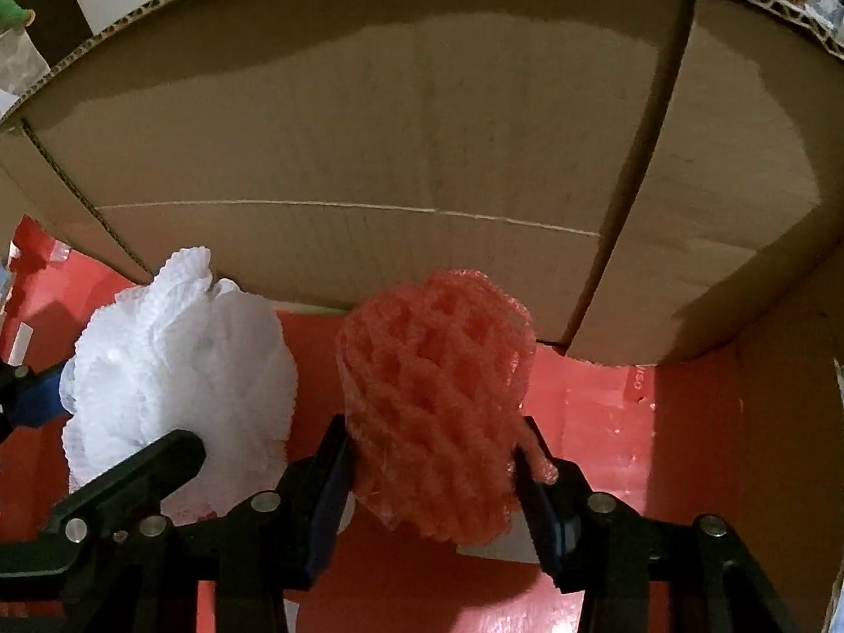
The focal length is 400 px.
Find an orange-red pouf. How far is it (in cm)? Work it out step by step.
Location: (433, 360)
Endpoints: (347, 425), (522, 398)
Span in pixels = √((522 - 347)² + (425 - 398)²) = 177 px
Real span ≈ 4.6 cm
Depth = focal length · real span / span in pixels = 400 · 4.6 / 177 = 10.4 cm
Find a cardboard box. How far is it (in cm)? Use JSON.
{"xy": [597, 123], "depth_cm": 6.9}
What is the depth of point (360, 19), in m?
0.059
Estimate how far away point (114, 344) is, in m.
0.102
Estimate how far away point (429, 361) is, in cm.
9.6
